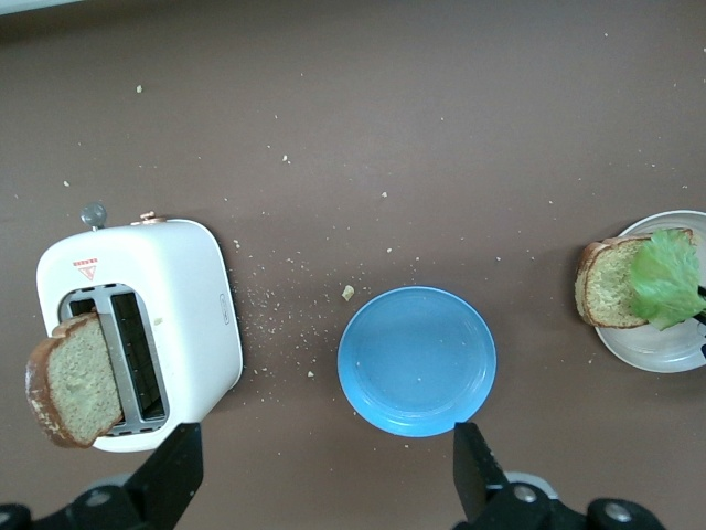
viewer distance to pixel (590, 379): 54.9 cm
viewer distance to pixel (110, 377): 41.0 cm
viewer distance to pixel (2, 173): 54.8 cm
viewer distance to pixel (64, 409): 34.9 cm
viewer distance to pixel (100, 250): 39.0 cm
viewer distance to pixel (66, 163): 54.2 cm
pixel (293, 417) depth (from camera): 58.0 cm
